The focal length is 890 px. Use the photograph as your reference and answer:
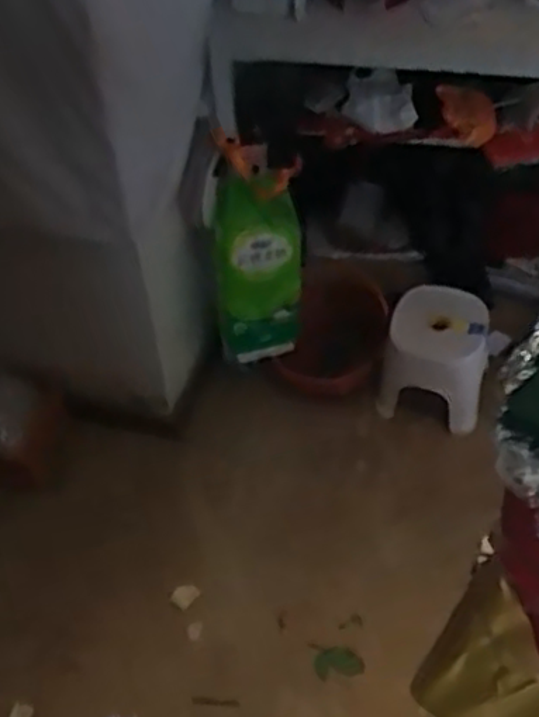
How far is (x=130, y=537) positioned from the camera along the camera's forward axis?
1711 mm

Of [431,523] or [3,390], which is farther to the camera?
[3,390]

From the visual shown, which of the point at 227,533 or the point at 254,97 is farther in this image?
the point at 227,533

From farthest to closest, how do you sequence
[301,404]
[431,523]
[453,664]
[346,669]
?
[301,404] > [431,523] > [346,669] > [453,664]

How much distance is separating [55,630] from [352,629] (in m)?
0.524

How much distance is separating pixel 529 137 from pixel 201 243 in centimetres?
63.3

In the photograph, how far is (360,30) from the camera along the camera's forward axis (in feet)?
4.719

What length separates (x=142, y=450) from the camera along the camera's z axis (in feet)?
5.997

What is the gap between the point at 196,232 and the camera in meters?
1.691

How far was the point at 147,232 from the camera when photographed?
5.042 feet

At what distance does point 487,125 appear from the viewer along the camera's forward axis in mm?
1481

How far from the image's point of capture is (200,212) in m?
1.674

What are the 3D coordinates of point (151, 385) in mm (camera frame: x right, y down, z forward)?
(-234, 54, 1782)

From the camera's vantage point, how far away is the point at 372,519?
1.678 meters

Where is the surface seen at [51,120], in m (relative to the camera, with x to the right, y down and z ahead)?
(-0.353, -0.387, 1.466)

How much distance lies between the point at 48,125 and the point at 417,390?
0.845 metres

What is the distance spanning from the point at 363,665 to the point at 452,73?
1003mm

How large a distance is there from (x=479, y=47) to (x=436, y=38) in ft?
0.234

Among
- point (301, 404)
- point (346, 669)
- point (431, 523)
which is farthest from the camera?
point (301, 404)

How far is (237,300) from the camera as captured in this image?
1.749 meters

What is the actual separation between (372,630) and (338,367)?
1.836 feet

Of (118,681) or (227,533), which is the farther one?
(227,533)

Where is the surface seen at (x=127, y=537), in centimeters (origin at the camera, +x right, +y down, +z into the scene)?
(-26.9, 34.1, 171.2)
